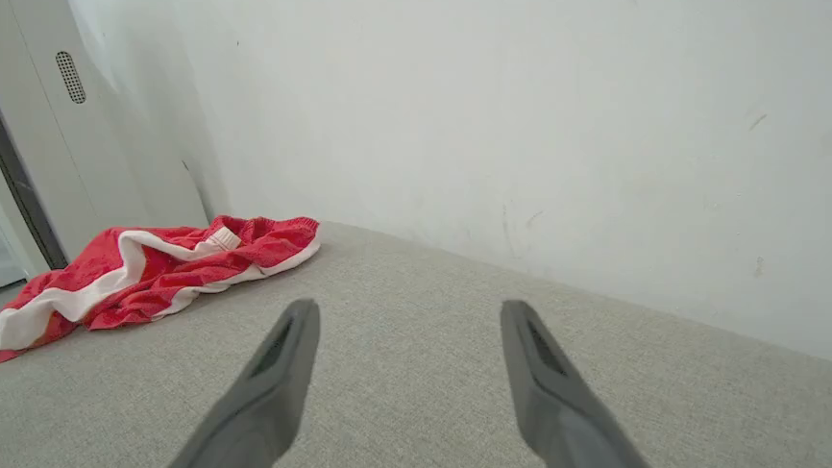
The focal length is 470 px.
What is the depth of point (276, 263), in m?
0.420
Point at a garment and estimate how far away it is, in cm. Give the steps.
Position in the image: (169, 271)
Edge pixels: (126, 228), (152, 321)
Span in the image = sqrt((152 - 126)^2 + (321 - 228)^2) = 97 px
True span ≈ 8.2 cm
Depth = focal length * true span / span in the image = 470 * 8.2 / 97 = 39.7 cm
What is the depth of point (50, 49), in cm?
75.6
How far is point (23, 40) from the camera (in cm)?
72.6
